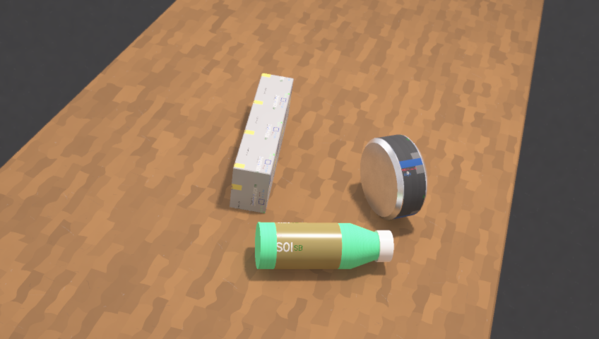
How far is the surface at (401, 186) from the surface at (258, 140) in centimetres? 15.5
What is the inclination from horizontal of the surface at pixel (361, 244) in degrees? 44
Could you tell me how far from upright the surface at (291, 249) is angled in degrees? 35
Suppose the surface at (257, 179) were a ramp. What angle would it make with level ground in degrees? 90
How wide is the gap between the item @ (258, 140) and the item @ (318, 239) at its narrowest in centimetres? 4.7
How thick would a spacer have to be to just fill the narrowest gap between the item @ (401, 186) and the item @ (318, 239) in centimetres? 2.8
